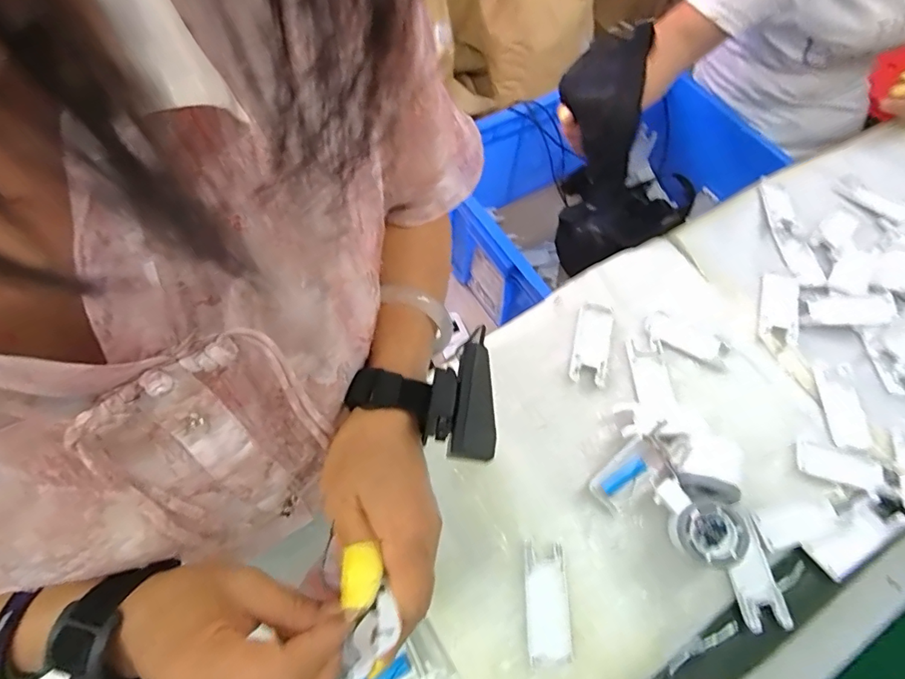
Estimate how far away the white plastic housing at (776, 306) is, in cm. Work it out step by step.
Edge pixels: (771, 273), (768, 347)
True size ≈ 9.3 cm
Size in pixels = √((771 − 768)² + (347 − 273)²) = 74 px
Focal length ≈ 480 px
Depth = focal length × true size / size in pixels = 480 × 9.3 / 74 = 60.3 cm
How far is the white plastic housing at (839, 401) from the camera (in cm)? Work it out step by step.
Edge pixels: (824, 363), (851, 450)
True size ≈ 10.3 cm
Size in pixels = √((851 − 824)² + (450 − 363)²) = 91 px
Depth = focal length × true size / size in pixels = 480 × 10.3 / 91 = 54.3 cm
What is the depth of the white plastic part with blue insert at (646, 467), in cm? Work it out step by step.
Edge pixels: (588, 489), (683, 489)
True size ≈ 9.6 cm
Size in pixels = 683 − 588 = 95 px
Depth = focal length × true size / size in pixels = 480 × 9.6 / 95 = 48.5 cm
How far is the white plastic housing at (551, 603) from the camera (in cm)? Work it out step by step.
Edge pixels: (531, 542), (539, 665)
True size ≈ 11.5 cm
Size in pixels = √((539 − 531)² + (665 − 542)²) = 123 px
Depth = focal length × true size / size in pixels = 480 × 11.5 / 123 = 44.9 cm
